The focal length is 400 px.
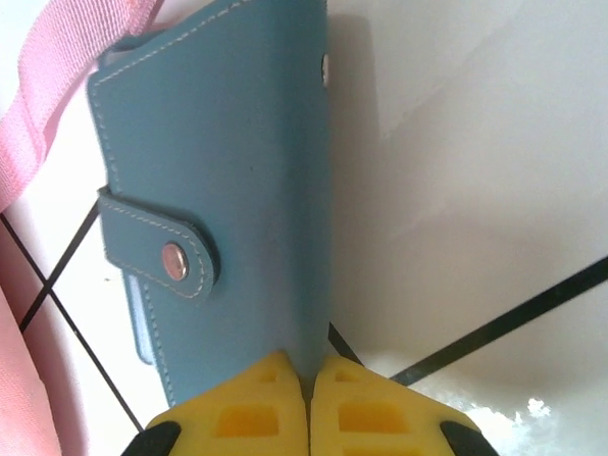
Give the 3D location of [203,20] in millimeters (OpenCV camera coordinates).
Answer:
(-20, -42, 81)

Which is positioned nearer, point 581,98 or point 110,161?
point 581,98

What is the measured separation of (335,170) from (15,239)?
0.150 m

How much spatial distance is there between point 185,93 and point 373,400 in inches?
2.93

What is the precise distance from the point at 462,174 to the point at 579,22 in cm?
3.2

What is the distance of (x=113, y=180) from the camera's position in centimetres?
11.6

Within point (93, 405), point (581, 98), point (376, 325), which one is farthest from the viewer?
point (93, 405)

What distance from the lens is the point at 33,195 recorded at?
15.7 cm

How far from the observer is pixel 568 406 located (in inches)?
3.26

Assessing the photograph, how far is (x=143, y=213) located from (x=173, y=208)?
11 millimetres

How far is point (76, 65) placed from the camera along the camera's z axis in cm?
12.2

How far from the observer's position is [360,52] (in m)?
0.088

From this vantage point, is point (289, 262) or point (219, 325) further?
point (219, 325)

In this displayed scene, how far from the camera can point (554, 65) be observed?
0.072 m

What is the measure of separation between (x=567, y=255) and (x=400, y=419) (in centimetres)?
4.5

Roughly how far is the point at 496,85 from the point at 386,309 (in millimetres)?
54

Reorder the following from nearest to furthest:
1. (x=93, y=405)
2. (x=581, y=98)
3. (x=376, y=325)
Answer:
(x=581, y=98) → (x=376, y=325) → (x=93, y=405)

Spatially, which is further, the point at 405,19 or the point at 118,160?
the point at 118,160

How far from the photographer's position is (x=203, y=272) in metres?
0.098

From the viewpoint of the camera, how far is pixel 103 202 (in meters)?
0.121

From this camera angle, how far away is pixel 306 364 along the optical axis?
0.272ft

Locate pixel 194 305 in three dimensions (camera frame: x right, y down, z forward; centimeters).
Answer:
(-2.9, 2.1, 10.7)

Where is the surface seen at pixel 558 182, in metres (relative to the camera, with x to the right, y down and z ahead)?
(0.048, -0.009, 0.076)
